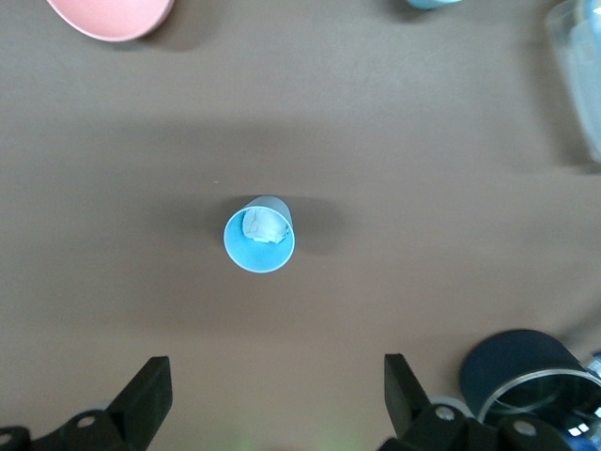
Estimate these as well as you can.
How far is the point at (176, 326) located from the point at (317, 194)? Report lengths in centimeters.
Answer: 29.6 centimeters
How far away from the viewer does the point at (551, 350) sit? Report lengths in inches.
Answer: 18.7 inches
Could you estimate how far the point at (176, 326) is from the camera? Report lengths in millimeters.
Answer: 545 millimeters
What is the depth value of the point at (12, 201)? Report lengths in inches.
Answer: 19.1 inches
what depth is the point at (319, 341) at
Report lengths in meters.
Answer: 0.543 meters
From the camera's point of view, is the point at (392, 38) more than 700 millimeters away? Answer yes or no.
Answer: no
